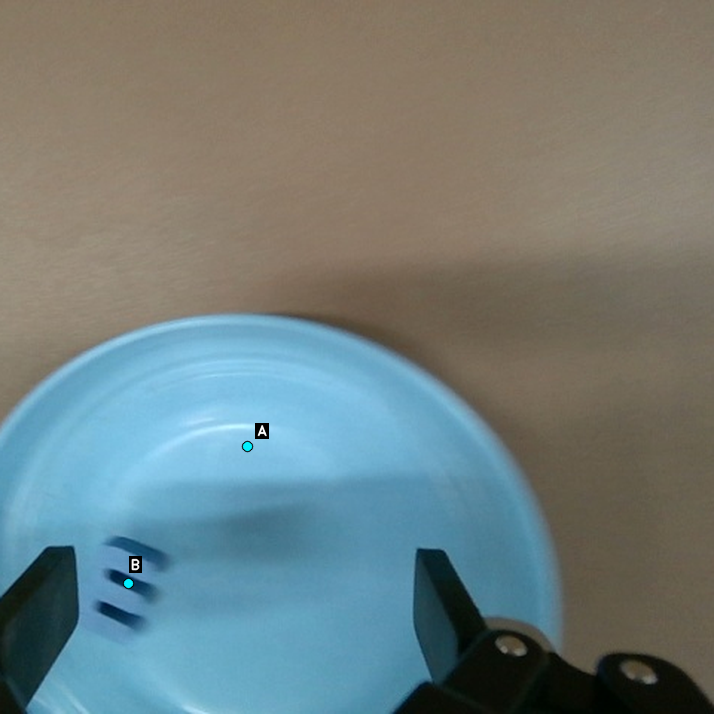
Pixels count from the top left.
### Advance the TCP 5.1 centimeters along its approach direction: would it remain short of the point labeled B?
No.

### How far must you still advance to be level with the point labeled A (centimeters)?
4.2 centimeters.

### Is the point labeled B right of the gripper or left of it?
Left.

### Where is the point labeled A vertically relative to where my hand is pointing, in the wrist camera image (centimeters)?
2.9 centimeters up.

